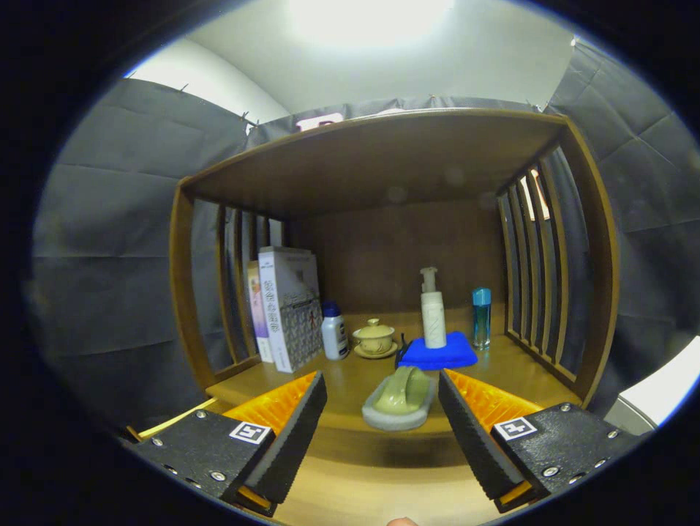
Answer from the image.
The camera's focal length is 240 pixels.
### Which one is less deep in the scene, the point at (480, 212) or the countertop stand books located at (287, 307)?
countertop stand books located at (287, 307)

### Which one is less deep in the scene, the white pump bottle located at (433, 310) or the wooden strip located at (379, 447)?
wooden strip

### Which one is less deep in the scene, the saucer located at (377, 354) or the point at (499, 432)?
point at (499, 432)

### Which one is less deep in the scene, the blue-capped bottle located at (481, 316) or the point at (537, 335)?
point at (537, 335)

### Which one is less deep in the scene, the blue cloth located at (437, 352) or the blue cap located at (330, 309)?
blue cloth

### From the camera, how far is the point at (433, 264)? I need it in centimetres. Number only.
50.7

